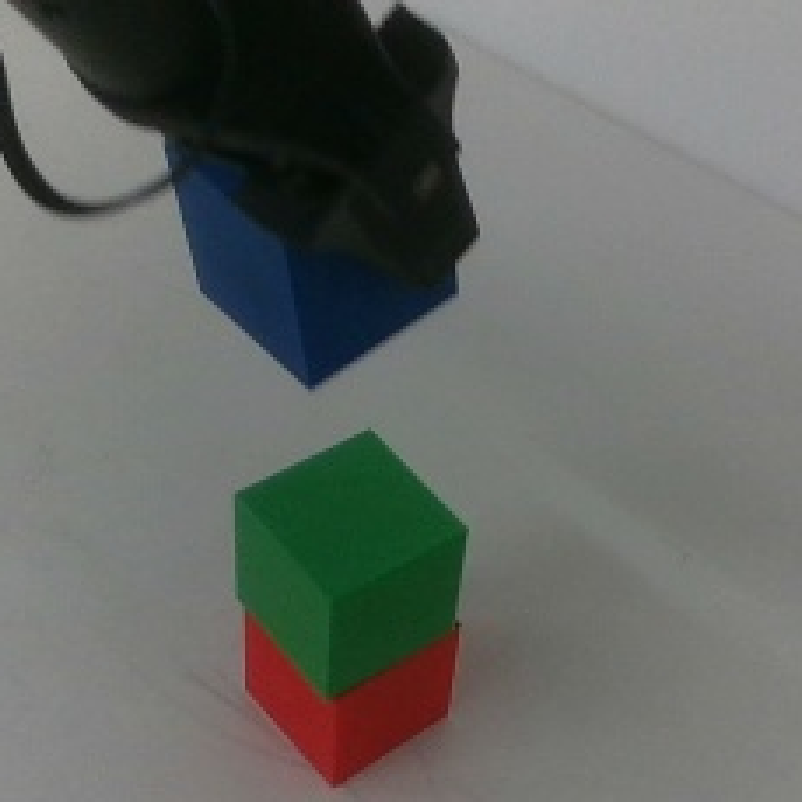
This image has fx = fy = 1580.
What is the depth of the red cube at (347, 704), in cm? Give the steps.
True size ≈ 6.5 cm
Opposite edges: (249, 699), (445, 710)
Apparent size = √((445 - 249)² + (710 - 699)²) = 196 px
Depth = focal length × true size / apparent size = 1580 × 6.5 / 196 = 52.4 cm
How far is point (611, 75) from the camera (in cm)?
78.3
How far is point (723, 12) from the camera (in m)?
0.723
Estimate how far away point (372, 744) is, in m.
0.514
